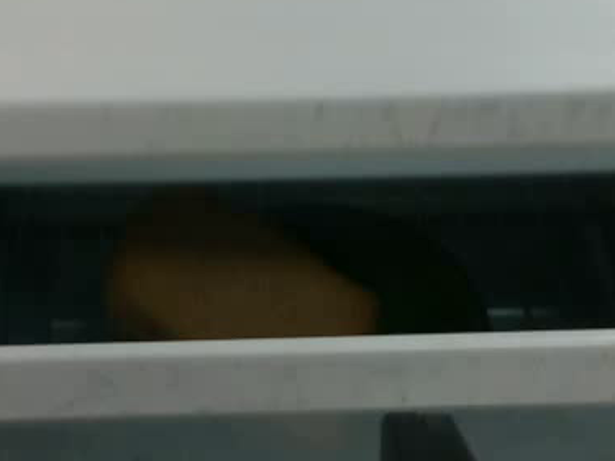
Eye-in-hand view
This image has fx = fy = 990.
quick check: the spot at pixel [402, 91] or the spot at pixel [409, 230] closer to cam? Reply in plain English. Measured from the camera, the closer of the spot at pixel [402, 91] and the spot at pixel [409, 230] is the spot at pixel [402, 91].
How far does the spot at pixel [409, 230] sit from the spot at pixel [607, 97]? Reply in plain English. The spot at pixel [409, 230] lies at a distance from the spot at pixel [607, 97] of about 24.0 cm.
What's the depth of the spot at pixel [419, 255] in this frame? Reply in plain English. Relative to the camera, the spot at pixel [419, 255] sits at a depth of 47.6 cm.
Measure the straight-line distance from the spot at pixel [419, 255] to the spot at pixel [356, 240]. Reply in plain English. Straight-line distance, the spot at pixel [419, 255] to the spot at pixel [356, 240]: 3.0 cm.
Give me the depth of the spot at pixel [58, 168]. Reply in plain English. The distance from the camera to the spot at pixel [58, 168] is 24.5 cm.
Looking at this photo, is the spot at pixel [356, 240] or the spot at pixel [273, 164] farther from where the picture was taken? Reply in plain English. Between the spot at pixel [273, 164] and the spot at pixel [356, 240], the one that lies farther from the camera is the spot at pixel [356, 240].
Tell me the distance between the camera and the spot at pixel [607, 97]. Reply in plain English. Along the camera's viewing axis, the spot at pixel [607, 97] is 24.4 cm out.
